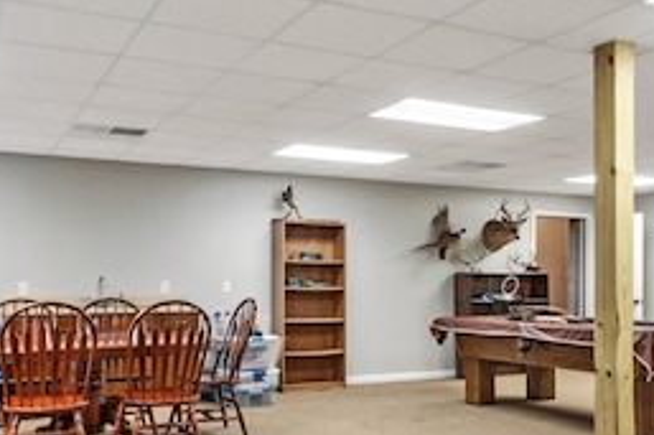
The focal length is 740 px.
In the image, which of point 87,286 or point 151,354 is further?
point 87,286

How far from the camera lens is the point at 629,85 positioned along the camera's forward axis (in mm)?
3971

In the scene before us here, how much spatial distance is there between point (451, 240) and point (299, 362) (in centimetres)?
254

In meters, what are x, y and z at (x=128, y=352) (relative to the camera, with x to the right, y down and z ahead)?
(-1.23, 0.86, 4.56)

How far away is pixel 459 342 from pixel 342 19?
4356mm

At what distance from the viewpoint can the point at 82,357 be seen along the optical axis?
15.0ft

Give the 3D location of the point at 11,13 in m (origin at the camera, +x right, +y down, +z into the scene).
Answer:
(-1.49, -0.95, 3.65)

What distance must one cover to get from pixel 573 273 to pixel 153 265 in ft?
20.0

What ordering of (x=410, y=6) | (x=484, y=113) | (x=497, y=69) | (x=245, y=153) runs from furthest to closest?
(x=245, y=153)
(x=484, y=113)
(x=497, y=69)
(x=410, y=6)

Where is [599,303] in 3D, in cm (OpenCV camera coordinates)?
(143, 46, 380)

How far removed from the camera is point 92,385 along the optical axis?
506 centimetres

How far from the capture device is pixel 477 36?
3.92 metres

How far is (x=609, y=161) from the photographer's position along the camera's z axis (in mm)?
3846

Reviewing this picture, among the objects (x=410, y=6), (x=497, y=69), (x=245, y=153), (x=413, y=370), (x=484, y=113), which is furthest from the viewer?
(x=413, y=370)

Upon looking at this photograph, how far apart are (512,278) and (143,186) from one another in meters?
4.60

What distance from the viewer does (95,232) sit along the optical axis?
7.60 m

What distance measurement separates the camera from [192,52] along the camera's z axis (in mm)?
4217

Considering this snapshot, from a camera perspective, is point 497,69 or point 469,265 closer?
point 497,69

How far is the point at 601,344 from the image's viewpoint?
3.82 metres

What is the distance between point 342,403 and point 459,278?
9.27ft

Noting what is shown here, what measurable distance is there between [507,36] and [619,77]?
0.63 meters

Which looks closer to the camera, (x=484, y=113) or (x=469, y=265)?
(x=484, y=113)

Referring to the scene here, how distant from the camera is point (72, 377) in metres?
4.52
